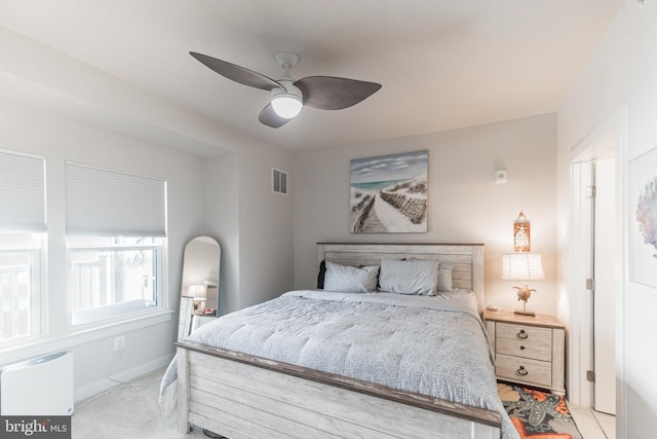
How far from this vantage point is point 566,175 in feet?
8.80

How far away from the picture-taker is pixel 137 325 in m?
2.99

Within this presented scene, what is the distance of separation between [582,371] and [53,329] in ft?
13.7

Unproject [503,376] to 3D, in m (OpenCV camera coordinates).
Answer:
(1.56, 1.40, 2.74)

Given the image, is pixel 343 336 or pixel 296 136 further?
pixel 296 136

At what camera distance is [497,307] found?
321 cm

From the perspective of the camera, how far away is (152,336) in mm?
3150

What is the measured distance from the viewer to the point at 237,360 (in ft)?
6.15

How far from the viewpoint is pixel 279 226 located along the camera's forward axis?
421 centimetres

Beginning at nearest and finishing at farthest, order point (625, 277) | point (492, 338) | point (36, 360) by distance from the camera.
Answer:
point (625, 277)
point (36, 360)
point (492, 338)

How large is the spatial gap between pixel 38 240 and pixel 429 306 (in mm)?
3121

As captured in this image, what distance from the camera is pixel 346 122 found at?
10.7 feet

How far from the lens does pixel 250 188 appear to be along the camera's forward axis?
12.2 feet

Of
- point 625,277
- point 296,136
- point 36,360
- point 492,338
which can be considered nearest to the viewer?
point 625,277

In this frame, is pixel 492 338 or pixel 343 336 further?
pixel 492 338

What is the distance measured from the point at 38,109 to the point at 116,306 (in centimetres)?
179

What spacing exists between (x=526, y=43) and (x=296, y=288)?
367 cm

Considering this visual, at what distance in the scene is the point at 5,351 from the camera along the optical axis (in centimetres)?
212

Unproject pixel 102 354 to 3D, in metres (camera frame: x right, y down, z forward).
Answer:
(-2.00, 1.19, 2.71)

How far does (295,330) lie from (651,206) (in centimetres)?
189

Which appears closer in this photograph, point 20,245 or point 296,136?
point 20,245

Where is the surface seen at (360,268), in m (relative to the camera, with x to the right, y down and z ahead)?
(0.35, 0.54, 3.34)

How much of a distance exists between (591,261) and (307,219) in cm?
311
